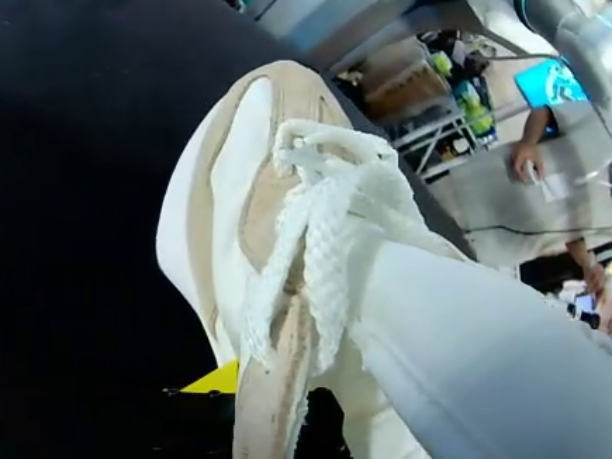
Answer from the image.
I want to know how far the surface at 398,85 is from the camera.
70.4 inches

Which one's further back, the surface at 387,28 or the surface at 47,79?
the surface at 387,28

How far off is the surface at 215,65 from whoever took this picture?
10.7 inches

